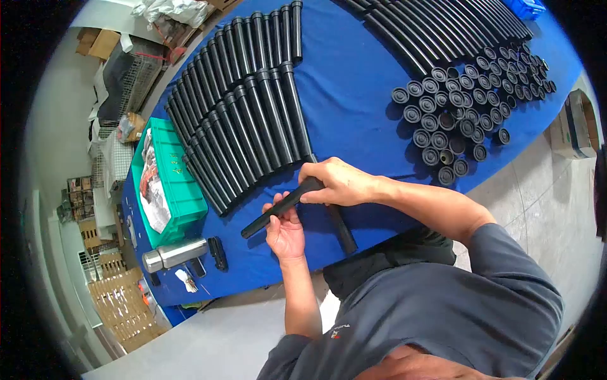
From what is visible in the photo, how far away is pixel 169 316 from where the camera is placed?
2.931 feet

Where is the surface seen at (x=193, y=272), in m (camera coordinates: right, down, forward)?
(-0.484, 0.320, 0.615)

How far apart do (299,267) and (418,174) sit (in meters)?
0.318

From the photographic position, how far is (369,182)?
11.83 inches

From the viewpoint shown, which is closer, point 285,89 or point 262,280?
point 285,89

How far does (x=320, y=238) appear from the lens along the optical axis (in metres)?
0.419

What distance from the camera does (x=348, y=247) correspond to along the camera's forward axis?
0.397m

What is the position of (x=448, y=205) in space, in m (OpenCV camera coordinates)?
(0.219, 0.021, 0.261)

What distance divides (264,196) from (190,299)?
0.767 m

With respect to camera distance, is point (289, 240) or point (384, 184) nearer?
point (384, 184)

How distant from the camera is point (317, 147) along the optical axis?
40.3 centimetres

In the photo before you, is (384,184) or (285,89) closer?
(384,184)

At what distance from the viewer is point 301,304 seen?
38.6 cm

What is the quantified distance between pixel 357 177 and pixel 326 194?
60 millimetres

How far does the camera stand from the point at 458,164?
0.285 metres

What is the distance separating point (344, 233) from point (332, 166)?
0.513ft

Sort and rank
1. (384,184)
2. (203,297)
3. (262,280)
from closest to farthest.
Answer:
(384,184), (262,280), (203,297)

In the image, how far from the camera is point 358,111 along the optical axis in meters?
0.373

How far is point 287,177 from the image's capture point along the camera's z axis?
431mm

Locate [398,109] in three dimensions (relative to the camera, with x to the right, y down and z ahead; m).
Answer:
(0.173, -0.172, 0.346)

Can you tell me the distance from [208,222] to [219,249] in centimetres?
9.4

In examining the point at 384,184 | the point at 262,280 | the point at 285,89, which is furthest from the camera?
the point at 262,280

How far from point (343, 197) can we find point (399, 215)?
0.136 m
